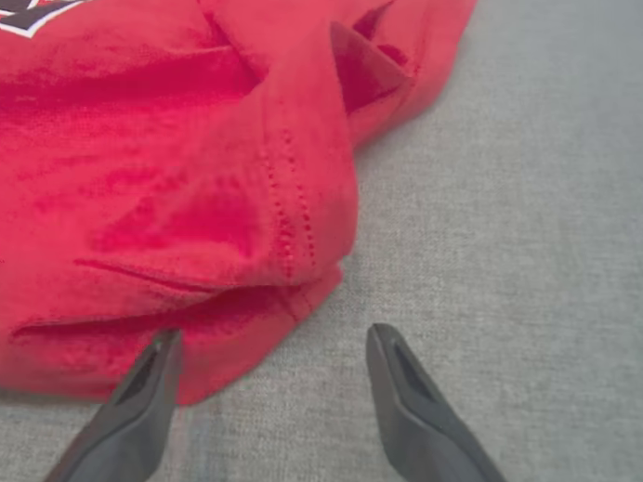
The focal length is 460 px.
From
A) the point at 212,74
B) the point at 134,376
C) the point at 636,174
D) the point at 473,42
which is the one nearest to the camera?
the point at 134,376

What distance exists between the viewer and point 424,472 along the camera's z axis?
0.072 meters

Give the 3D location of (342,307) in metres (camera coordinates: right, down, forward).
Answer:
(0.005, 0.018, 0.124)

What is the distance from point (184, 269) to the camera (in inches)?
4.23

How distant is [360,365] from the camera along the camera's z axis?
0.375 feet

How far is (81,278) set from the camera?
10.9 centimetres

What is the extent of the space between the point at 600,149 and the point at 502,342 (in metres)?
0.080

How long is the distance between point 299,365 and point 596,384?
70mm

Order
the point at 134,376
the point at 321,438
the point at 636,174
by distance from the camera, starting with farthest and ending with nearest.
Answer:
the point at 636,174, the point at 321,438, the point at 134,376

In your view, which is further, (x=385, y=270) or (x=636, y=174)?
(x=636, y=174)

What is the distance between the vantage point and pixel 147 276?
107mm

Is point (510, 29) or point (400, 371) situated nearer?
point (400, 371)

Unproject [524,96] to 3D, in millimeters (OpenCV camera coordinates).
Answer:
(71, -50, 178)

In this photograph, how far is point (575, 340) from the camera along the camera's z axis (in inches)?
4.64

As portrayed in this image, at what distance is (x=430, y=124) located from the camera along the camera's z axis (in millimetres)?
167

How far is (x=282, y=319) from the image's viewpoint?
11.7 centimetres

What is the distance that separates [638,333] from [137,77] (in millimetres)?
173

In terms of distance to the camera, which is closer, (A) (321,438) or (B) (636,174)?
(A) (321,438)

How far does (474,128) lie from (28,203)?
0.150 meters

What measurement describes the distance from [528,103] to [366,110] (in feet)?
0.193

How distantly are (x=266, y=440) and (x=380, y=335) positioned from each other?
3.8cm

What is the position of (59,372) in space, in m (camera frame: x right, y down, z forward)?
(-0.069, 0.034, 0.111)

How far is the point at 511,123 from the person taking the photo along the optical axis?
16.8cm
